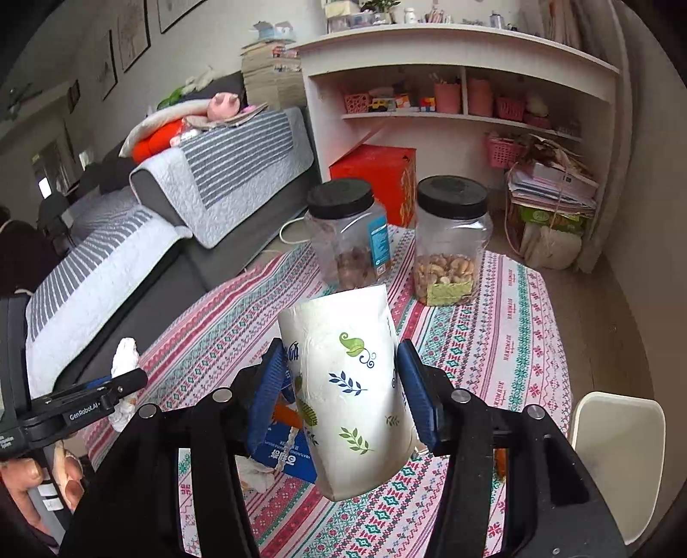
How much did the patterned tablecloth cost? Can't tell from the photo
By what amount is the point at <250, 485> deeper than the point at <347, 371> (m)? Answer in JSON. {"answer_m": 0.114}
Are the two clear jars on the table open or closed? Closed with lids
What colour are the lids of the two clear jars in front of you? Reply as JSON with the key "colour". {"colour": "black"}
